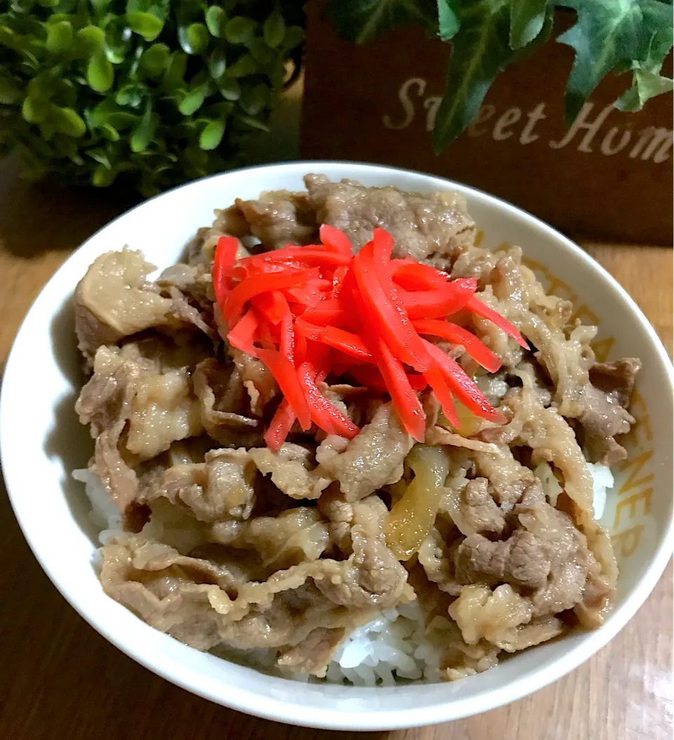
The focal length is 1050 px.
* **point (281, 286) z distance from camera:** 26 centimetres
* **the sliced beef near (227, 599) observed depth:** 24 centimetres
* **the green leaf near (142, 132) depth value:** 33 centimetres
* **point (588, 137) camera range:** 35 centimetres
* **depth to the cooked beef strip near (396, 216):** 29 centimetres
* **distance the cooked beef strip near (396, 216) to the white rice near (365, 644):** 11 centimetres
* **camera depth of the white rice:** 26 centimetres
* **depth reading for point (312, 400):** 25 centimetres
